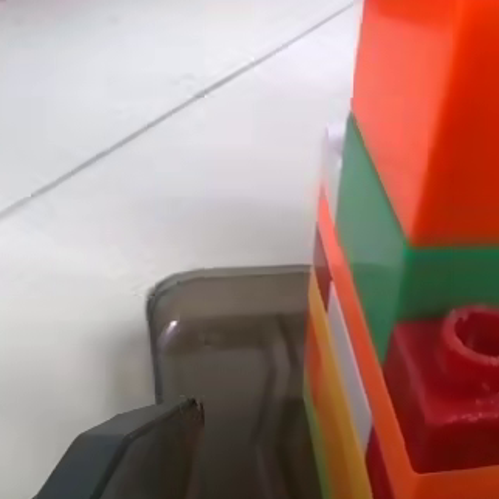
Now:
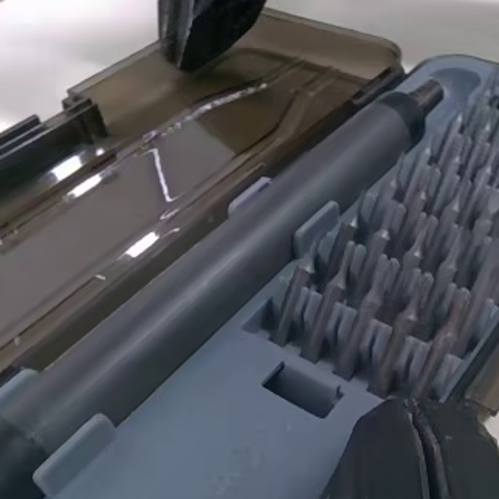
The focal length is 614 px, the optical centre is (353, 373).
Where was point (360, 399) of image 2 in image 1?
out of view
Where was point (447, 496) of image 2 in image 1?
on the gripper
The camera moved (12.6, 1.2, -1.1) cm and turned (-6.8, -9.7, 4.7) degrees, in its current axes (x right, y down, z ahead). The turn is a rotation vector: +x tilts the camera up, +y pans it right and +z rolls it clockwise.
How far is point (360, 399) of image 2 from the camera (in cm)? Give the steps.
In image 1: out of view, so can't triangulate
Depth ≈ 11.4 cm
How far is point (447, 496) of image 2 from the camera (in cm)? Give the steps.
In image 1: it moves with the camera, so can't triangulate
Depth ≈ 6.7 cm
